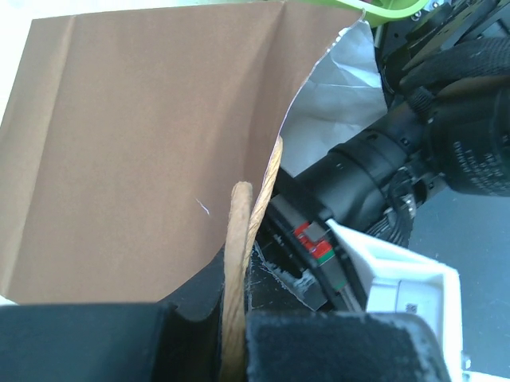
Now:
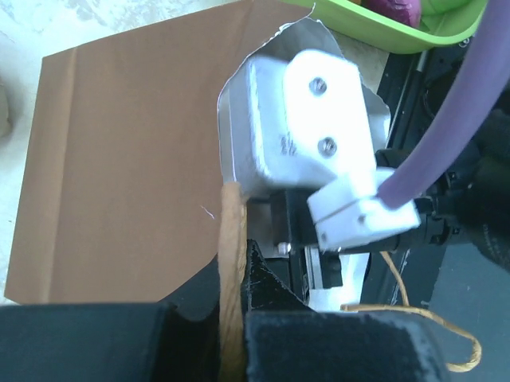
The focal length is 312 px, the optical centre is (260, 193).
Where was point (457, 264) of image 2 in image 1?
[425, 234]
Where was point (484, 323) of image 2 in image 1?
hidden
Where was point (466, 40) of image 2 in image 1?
[418, 14]
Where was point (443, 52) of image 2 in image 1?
[397, 27]
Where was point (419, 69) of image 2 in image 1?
[376, 45]
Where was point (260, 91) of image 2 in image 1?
moved
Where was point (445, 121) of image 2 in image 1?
moved
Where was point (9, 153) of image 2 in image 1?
out of view
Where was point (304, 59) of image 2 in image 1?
moved
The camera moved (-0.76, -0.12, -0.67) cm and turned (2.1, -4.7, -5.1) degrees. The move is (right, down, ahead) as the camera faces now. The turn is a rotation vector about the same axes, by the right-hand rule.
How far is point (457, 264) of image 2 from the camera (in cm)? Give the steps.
Match in image 1: (425, 234)
Lens distortion: small
Without the rotation = (425, 234) rotated by (-2.1, 4.7, 5.1) degrees = (455, 265)
Shift in x = 455 − 457 = -2 px, too small to triangulate
Estimated depth ≈ 40.8 cm
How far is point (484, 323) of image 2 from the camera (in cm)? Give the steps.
Match in image 1: hidden, so can't triangulate
Estimated depth ≈ 41.0 cm
